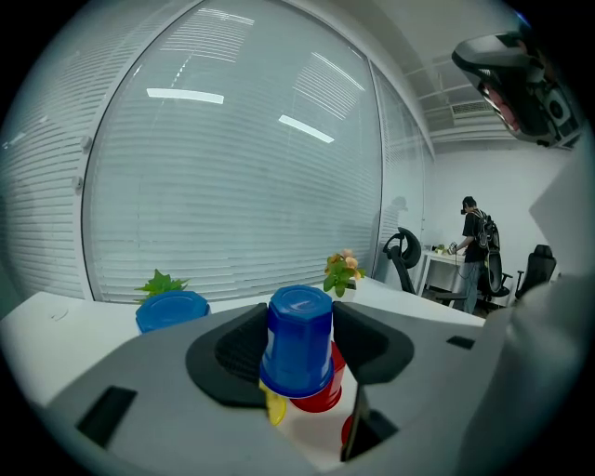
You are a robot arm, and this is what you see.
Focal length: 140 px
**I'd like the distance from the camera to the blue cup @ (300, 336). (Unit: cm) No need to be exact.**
Roughly 7 cm.

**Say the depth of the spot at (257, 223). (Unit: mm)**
Its depth is about 367 mm.

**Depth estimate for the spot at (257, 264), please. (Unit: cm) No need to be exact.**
The camera is 38 cm from the spot at (257, 264).

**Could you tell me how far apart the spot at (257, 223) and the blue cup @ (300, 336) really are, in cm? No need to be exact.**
My estimate is 33 cm.

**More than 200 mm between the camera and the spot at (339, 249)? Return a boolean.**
true

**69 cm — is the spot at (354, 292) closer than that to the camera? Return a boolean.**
true

